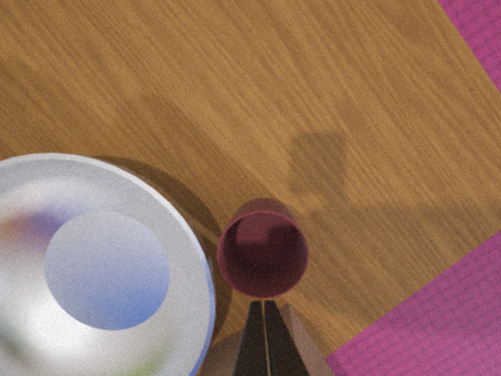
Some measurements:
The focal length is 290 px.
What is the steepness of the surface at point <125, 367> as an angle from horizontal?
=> 38°
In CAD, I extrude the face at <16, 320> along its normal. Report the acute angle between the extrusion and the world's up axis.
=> 36°
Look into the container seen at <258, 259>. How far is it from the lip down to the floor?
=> 48 mm
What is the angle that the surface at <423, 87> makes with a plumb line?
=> 90°
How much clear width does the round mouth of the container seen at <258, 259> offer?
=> 52 mm
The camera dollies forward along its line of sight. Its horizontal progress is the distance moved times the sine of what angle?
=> 7°
